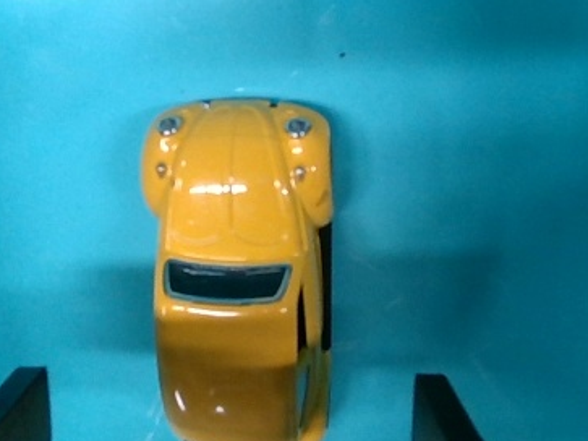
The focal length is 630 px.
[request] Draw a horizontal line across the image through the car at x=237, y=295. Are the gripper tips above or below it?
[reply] below
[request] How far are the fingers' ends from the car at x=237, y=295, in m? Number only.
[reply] 0.038
